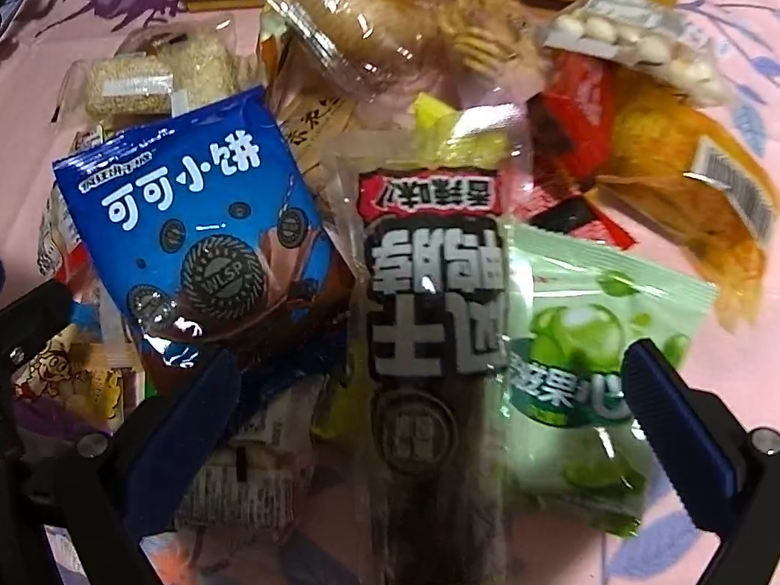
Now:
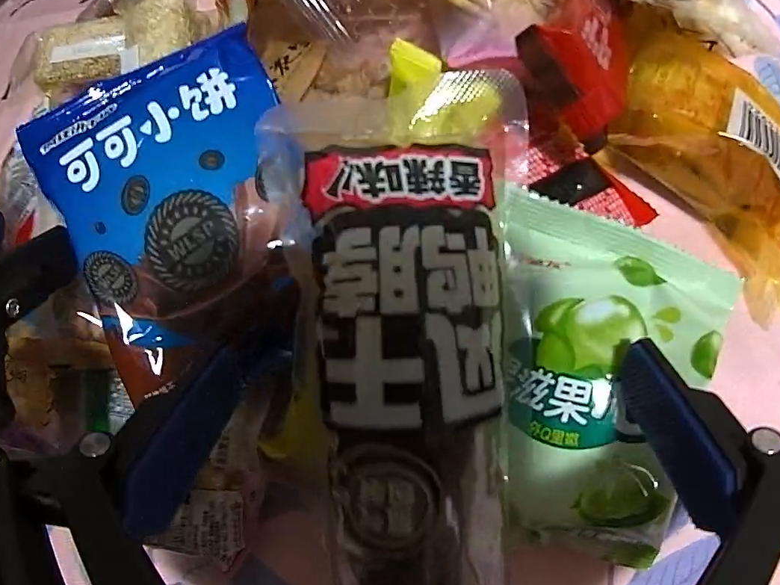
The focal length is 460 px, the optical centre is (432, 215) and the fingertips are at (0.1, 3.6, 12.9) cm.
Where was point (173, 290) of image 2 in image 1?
[207, 318]
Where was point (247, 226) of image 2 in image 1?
[271, 267]
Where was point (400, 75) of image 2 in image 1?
[425, 119]
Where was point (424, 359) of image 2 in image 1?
[444, 326]
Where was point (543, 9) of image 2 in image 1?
[545, 70]
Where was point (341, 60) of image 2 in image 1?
[368, 114]
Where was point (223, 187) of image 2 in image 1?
[249, 234]
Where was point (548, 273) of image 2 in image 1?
[540, 286]
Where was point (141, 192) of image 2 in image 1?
[177, 234]
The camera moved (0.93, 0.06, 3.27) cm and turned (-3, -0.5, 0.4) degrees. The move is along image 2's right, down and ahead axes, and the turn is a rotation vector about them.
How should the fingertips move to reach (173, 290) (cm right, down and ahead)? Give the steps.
Same point in image 1: (207, 318)
Lens distortion: too large to triangulate
Depth by eye ≈ 11.5 cm
Right of the camera ≈ -7.4 cm
Down from the camera ≈ 2.1 cm
From the fingertips = (right, down, depth) − fingertips = (-7.4, 2.1, 11.5) − (0.1, 3.6, 12.9) = (-7.5, -1.5, -1.4) cm
If I closed now, would that point be between the fingertips? no
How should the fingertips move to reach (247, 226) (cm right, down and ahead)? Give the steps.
Same point in image 1: (271, 267)
Lens distortion: too large to triangulate
Depth by eye ≈ 12.5 cm
Right of the camera ≈ -5.3 cm
Down from the camera ≈ 0.3 cm
From the fingertips = (right, down, depth) − fingertips = (-5.3, 0.3, 12.5) − (0.1, 3.6, 12.9) = (-5.4, -3.3, -0.4) cm
If I closed now, would that point be between the fingertips? no
